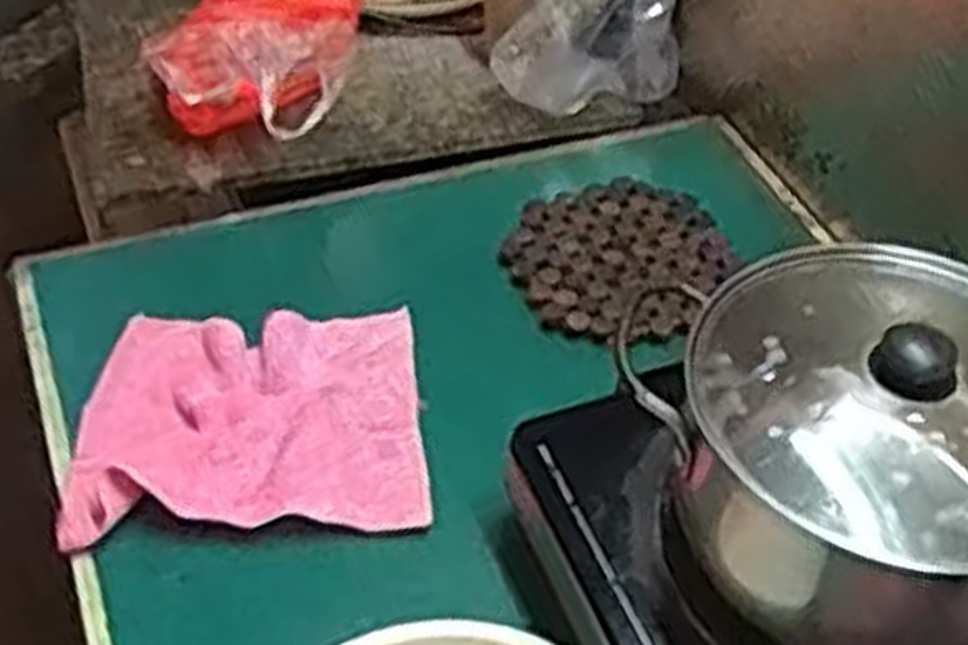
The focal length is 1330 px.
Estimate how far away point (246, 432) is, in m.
0.83
